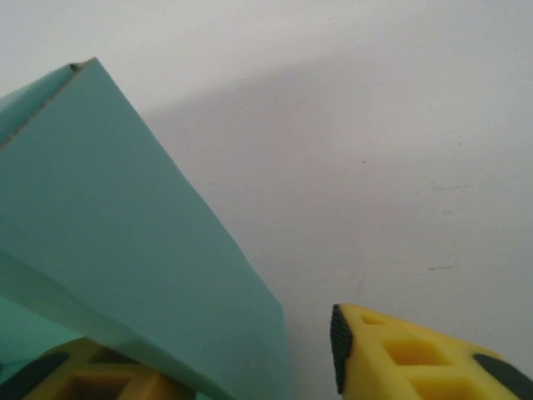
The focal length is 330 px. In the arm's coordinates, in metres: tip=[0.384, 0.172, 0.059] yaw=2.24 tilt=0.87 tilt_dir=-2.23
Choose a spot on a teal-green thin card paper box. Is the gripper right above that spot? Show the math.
Teal-green thin card paper box: at (113, 249)
Spot straight below the gripper: (298, 324)
Gap right in the image ≈ -0.010 m
Gap up in the image ≈ 0.010 m
Image right, in the arm's axes = (cos(yaw), sin(yaw)) = (cos(2.24), sin(2.24)) = (-0.620, 0.784)
Image up, in the arm's axes = (-sin(yaw), cos(yaw)) = (-0.784, -0.620)
Move = gap right × image right + gap up × image up = -0.010 × (-0.620, 0.784) + 0.010 × (-0.784, -0.620) = (-0.002, -0.014) m
Target = tip + move = (0.384, 0.172) + (-0.002, -0.014) = (0.382, 0.158) m
Length of the move = √((-0.002)² + (-0.014)²) = 0.014 m
Lined up (within 0.02 m)? 0.014 < 0.02, so yes
